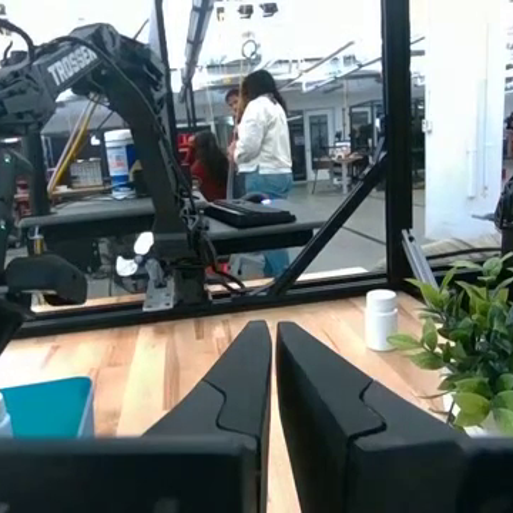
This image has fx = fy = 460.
The approach-axis offset between the TCP and the teal basket at pixel x=50, y=406 is 26.9 centimetres.
Lining up the fingers on the teal basket at pixel x=50, y=406 means moving them 18.4 centimetres to the left and 22.6 centimetres down.
